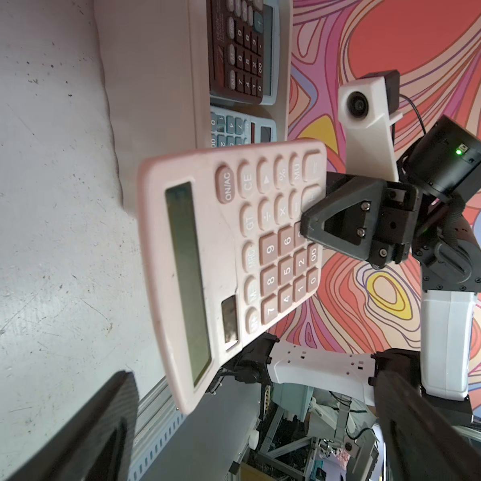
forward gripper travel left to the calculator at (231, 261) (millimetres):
74
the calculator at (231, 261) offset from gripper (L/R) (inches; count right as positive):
-0.9
